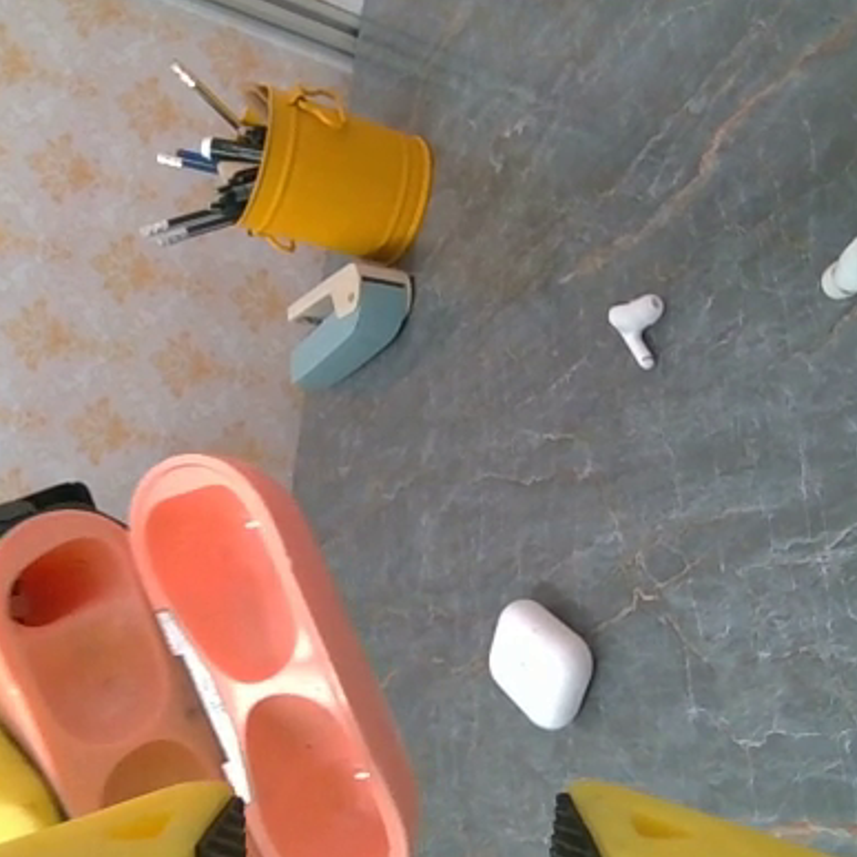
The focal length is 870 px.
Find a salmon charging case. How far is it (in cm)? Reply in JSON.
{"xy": [80, 612], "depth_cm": 12.0}
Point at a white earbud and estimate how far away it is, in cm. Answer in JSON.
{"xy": [632, 315], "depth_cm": 36.4}
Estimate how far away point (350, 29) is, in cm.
80.2
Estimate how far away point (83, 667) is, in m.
0.12
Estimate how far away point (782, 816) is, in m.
0.28
